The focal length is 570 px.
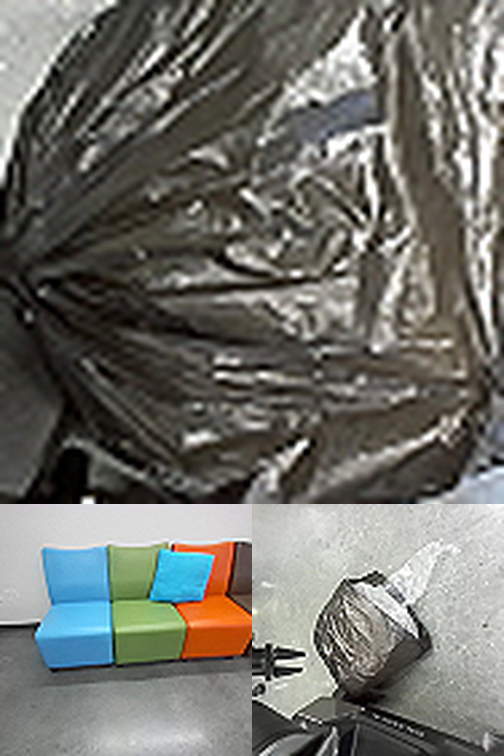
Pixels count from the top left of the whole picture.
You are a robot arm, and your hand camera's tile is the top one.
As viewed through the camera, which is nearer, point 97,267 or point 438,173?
point 438,173

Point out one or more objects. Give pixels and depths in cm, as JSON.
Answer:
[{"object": "dark plastic trash bag", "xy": [418, 217], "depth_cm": 17.7}]

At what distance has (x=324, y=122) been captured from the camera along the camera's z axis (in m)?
0.171

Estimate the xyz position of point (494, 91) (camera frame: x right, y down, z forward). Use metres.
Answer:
(0.075, -0.050, 0.167)

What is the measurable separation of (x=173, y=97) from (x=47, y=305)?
106 millimetres

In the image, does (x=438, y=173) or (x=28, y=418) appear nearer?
(x=438, y=173)

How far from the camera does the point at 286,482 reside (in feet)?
0.753

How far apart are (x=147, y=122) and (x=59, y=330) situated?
0.331 feet

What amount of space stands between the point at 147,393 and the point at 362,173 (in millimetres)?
126

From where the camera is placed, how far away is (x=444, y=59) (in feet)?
0.544

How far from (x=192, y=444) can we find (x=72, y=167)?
11.8 centimetres

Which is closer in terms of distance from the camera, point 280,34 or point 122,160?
point 280,34

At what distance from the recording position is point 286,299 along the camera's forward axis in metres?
0.194

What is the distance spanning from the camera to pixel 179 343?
8.63 inches

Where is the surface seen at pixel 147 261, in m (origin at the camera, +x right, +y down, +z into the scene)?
(-0.035, 0.003, 0.207)

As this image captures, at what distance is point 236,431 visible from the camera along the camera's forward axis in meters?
0.229

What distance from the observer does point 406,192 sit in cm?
17.5

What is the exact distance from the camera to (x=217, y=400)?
0.225 metres
